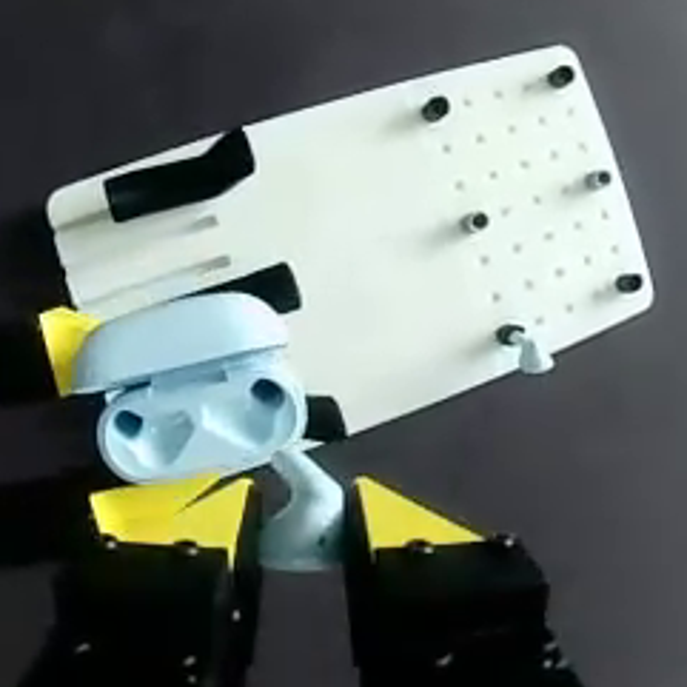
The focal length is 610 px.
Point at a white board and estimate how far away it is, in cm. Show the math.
Position in the image: (360, 192)
Opposite edges: (306, 111), (403, 415)
Apparent span = √((403 - 306)² + (415 - 111)²) = 319 px
Real span ≈ 15.8 cm
Depth = focal length × real span / apparent span = 610 × 15.8 / 319 = 30.2 cm
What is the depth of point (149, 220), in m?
0.279
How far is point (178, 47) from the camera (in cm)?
29.2
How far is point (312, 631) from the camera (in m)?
0.289
